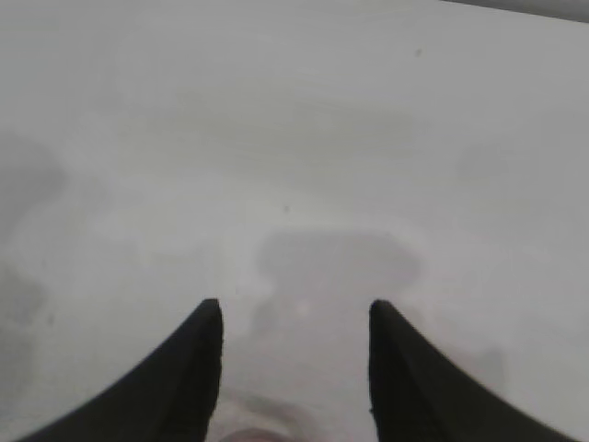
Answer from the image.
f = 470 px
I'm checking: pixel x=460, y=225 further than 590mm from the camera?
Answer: No.
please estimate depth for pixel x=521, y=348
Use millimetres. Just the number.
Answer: 223
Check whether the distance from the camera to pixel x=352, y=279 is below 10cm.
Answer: No.
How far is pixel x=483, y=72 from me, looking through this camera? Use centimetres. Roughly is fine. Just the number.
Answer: 25
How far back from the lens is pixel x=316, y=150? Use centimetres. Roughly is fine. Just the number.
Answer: 25
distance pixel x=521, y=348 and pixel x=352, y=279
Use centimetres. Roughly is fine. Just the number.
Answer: 8
